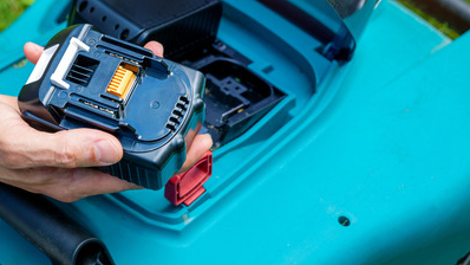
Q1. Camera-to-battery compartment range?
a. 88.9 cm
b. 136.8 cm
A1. a

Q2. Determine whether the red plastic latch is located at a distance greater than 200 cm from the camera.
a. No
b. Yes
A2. a

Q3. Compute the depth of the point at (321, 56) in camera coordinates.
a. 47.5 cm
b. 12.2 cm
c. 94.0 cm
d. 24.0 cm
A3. c

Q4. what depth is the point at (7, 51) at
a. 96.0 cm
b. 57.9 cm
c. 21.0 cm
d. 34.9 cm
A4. a

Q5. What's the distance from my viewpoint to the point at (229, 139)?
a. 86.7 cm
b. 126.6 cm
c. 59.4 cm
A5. a

